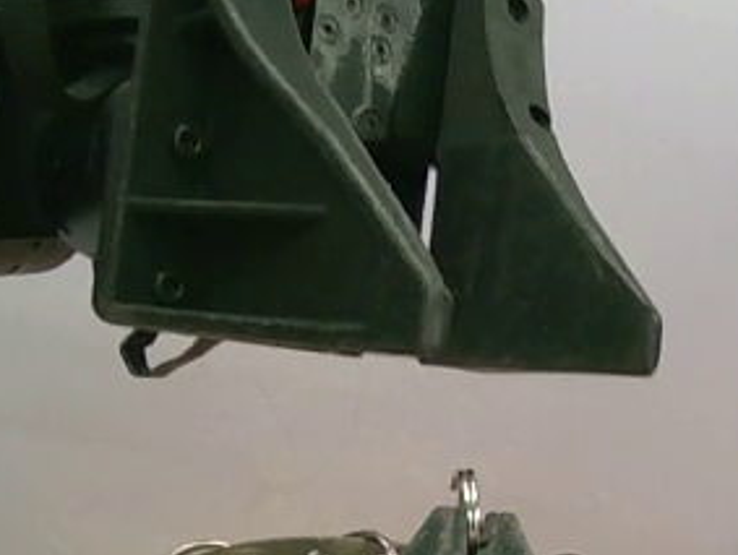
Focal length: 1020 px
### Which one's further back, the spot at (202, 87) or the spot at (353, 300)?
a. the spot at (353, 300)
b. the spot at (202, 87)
b

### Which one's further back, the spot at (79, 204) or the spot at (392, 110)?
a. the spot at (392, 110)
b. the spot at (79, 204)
b

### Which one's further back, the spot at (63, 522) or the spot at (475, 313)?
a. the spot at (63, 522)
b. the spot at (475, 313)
a

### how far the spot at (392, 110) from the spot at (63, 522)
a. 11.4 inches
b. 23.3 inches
b

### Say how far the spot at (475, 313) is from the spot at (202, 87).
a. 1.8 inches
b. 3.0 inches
b

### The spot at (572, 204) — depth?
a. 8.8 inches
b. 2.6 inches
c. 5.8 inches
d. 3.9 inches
a

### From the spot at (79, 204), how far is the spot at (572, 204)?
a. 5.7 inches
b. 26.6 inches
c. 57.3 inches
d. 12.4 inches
a

